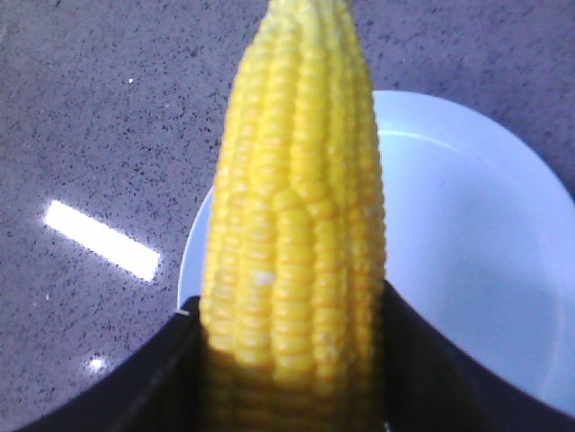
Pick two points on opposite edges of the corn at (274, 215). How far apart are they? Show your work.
True span ≈ 4.0 cm
Endpoints: (212, 215), (383, 215)
Span in pixels = 383 - 212 = 171 px
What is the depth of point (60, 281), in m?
0.303
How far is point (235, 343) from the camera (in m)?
0.089
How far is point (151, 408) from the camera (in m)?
0.071
